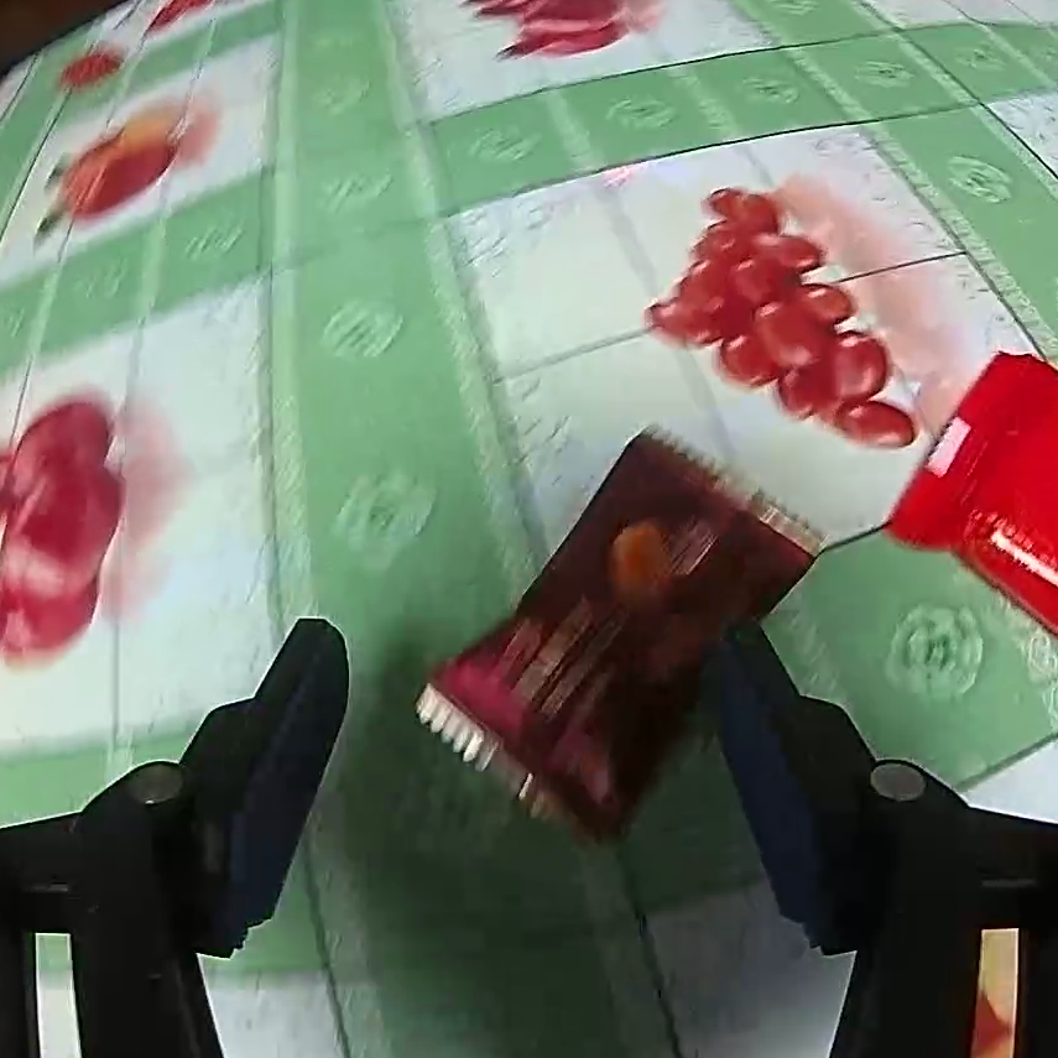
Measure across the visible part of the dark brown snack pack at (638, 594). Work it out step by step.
True size ≈ 7.5 cm
Endpoints: (506, 779), (724, 475)
Size in pixels = √((724 - 506)² + (779 - 475)²) = 374 px
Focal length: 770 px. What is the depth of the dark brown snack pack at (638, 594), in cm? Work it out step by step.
Distance = focal length × true size / size in pixels = 770 × 7.5 / 374 = 15.4 cm
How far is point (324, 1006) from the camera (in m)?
0.11
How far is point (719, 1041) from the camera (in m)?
0.10
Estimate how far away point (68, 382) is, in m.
0.22
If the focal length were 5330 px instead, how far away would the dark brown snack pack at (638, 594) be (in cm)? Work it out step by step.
Distance = focal length × true size / size in pixels = 5330 × 7.5 / 374 = 106.9 cm
